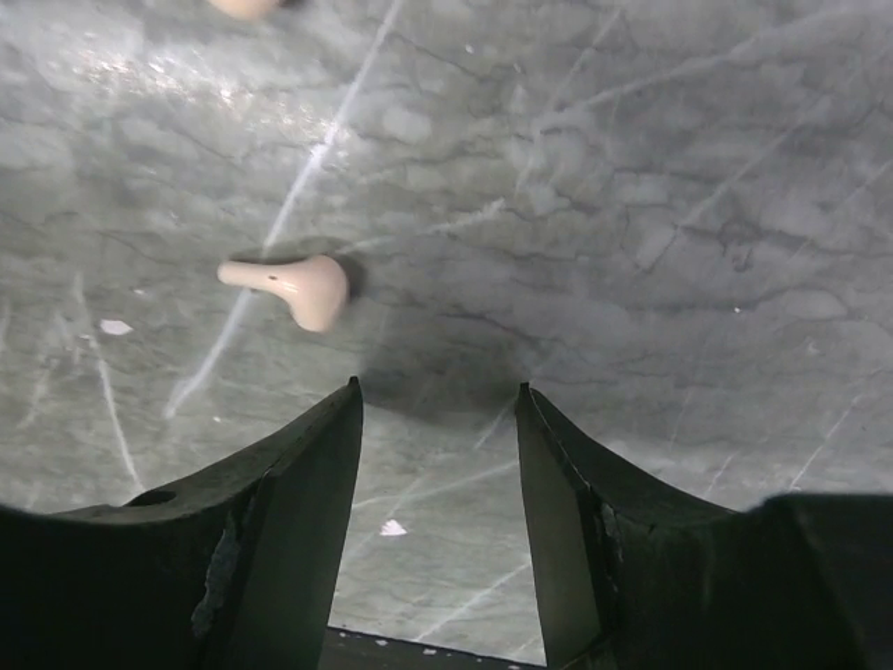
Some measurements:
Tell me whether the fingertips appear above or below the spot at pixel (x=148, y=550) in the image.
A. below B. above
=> B.
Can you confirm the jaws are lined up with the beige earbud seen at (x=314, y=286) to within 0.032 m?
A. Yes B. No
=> B.
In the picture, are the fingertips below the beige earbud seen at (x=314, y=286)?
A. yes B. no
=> A.
